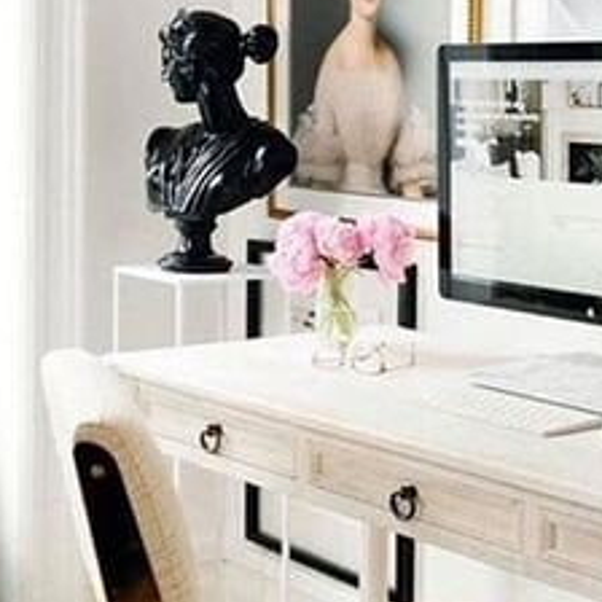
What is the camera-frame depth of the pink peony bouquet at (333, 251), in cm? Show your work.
Opposite edges: (271, 255), (412, 255)
Actual size across the view ≈ 21.2 cm
Apparent size = 412 - 271 = 141 px
Focal length ≈ 1760 px
Depth = focal length × actual size / apparent size = 1760 × 21.2 / 141 = 264.6 cm
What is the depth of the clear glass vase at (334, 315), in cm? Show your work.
Opposite edges: (331, 265), (337, 365)
Actual size across the view ≈ 15.2 cm
Apparent size = √((337 - 331)² + (365 - 265)²) = 100 px
Depth = focal length × actual size / apparent size = 1760 × 15.2 / 100 = 267.5 cm
